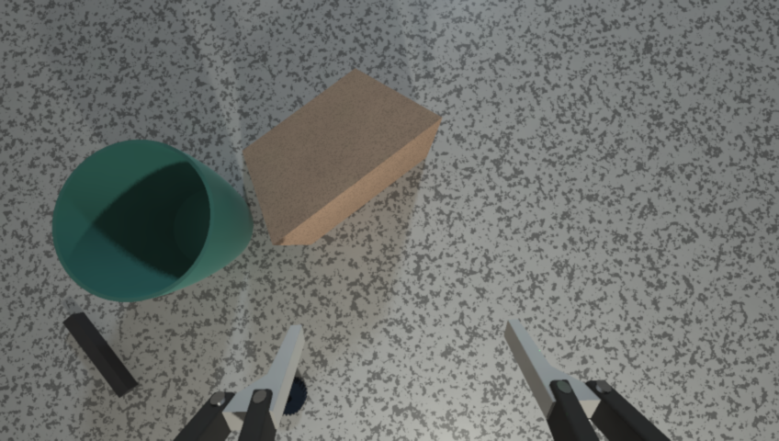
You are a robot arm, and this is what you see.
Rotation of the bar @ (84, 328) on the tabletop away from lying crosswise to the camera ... 48°
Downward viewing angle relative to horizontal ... 85°
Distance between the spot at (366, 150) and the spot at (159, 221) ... 17.9 cm
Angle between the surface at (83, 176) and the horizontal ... 87°
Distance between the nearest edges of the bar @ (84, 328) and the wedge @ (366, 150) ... 17.7 cm
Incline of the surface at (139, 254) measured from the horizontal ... 77°
